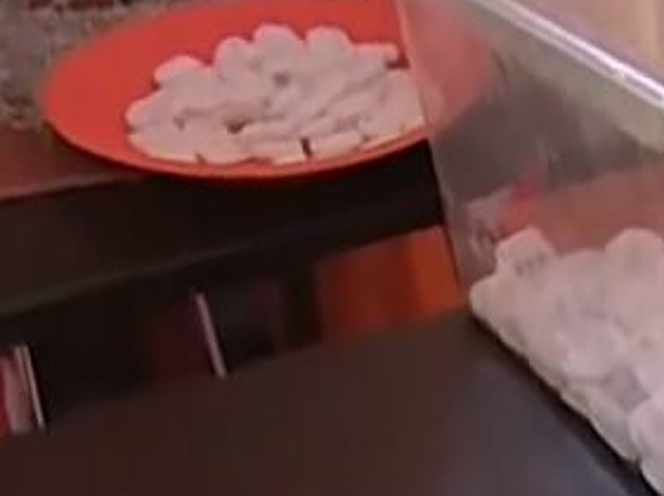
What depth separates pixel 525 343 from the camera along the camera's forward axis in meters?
0.47

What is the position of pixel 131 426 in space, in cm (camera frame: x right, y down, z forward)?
(-6.4, 5.6, 47.1)

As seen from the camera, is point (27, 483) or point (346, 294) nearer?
point (27, 483)

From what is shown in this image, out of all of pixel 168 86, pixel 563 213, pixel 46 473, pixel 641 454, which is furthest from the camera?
pixel 168 86

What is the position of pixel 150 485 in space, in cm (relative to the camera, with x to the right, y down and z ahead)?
(-5.9, 7.6, 48.0)

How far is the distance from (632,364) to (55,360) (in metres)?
0.24

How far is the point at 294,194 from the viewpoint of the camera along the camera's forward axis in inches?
22.94

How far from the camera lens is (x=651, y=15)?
0.60 m

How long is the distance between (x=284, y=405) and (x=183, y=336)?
115 millimetres

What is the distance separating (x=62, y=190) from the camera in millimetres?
623

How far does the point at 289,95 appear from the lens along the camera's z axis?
2.180ft

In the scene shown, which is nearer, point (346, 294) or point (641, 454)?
point (641, 454)

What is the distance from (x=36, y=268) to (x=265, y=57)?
144 mm

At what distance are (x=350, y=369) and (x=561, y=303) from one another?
7.5cm

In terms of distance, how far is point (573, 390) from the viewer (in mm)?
445

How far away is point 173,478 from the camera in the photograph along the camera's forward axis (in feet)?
1.58

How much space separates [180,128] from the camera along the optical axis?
2.155ft

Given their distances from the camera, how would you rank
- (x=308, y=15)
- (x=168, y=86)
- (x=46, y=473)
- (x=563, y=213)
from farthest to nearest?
(x=308, y=15), (x=168, y=86), (x=563, y=213), (x=46, y=473)

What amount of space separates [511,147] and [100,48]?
207mm

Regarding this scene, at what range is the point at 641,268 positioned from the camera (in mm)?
512

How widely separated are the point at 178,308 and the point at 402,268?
9.6 cm

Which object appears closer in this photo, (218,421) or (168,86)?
(218,421)

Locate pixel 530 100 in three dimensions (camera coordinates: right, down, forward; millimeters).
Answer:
(86, -64, 631)
